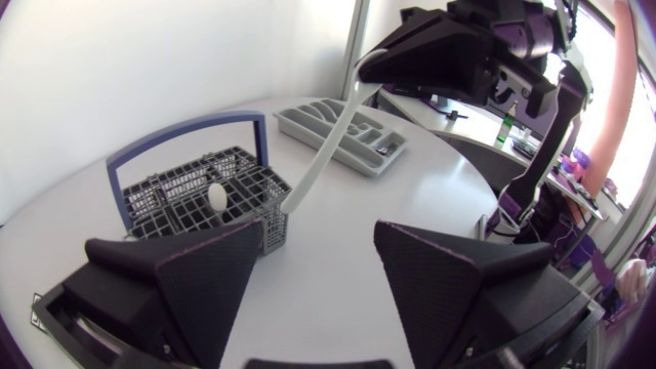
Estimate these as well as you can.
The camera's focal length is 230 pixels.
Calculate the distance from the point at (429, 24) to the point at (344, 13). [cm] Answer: 127.7 cm.
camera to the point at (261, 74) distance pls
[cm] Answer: 88.7 cm.
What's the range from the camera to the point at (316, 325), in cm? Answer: 26.5 cm.
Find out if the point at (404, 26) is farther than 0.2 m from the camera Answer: No.
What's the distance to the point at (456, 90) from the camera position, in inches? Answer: 5.3 in.
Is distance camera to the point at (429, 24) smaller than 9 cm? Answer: No.
